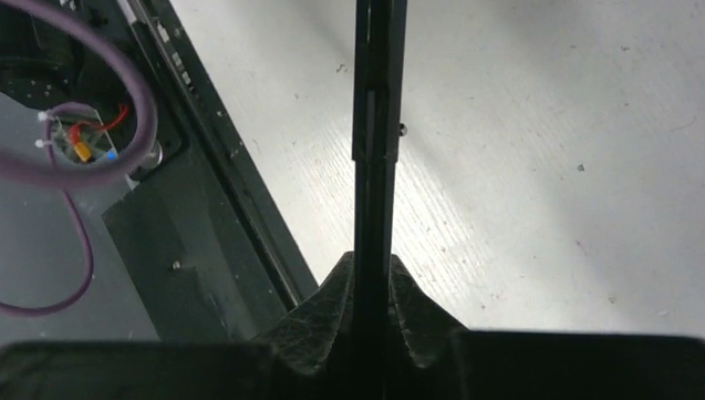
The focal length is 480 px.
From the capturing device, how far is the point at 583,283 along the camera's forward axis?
32.9 centimetres

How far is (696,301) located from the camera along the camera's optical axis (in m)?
0.30

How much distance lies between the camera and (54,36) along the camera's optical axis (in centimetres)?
36.9

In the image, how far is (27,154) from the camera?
1.711 ft

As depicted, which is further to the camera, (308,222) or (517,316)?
(308,222)

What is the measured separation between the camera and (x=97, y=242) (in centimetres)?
48.6

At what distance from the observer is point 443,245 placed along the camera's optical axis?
0.36m

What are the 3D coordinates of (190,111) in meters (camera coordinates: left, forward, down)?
(0.148, 0.451, -0.082)

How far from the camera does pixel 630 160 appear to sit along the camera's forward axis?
318 mm

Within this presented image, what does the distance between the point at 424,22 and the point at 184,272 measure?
30.2cm

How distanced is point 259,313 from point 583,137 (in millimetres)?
297

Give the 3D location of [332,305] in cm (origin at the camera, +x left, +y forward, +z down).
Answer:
(0.4, 9.8, 2.1)

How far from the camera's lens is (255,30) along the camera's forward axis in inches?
16.73

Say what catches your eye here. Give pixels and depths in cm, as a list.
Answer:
- shaft (377, 104): 8.2 cm

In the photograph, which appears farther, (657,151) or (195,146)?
(195,146)

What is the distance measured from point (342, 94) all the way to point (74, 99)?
231mm

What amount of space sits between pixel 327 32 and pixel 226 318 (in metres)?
0.26

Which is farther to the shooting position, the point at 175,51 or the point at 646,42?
the point at 175,51
